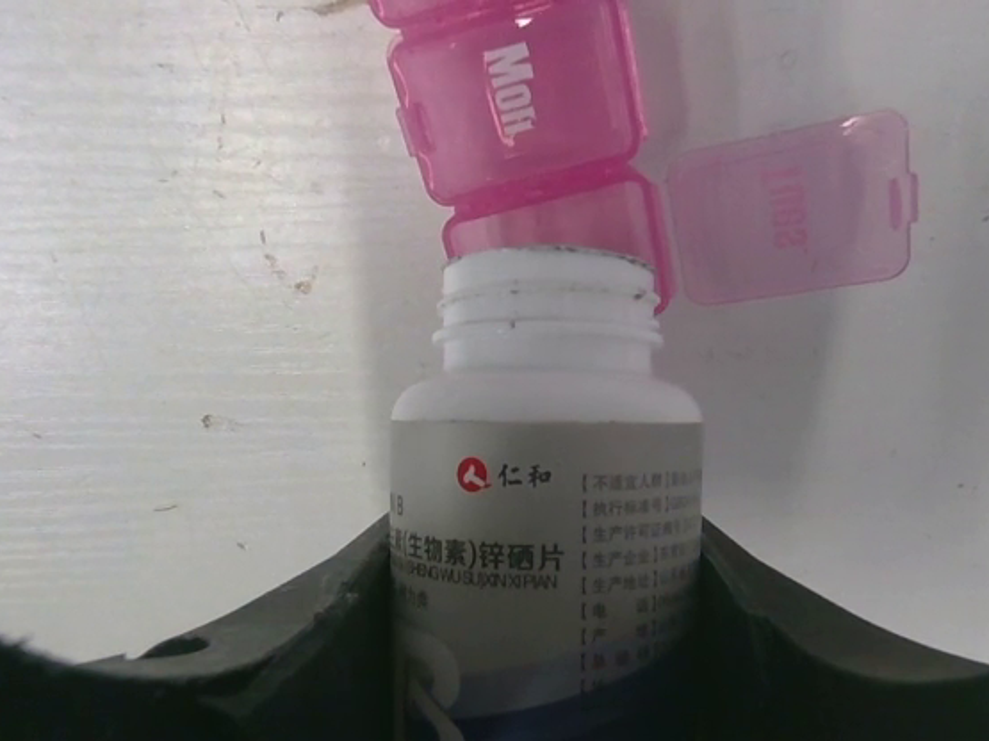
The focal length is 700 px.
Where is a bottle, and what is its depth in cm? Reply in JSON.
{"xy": [544, 517], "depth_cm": 9.1}
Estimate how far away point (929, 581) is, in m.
0.184
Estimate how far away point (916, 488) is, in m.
0.172
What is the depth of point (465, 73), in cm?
11.2
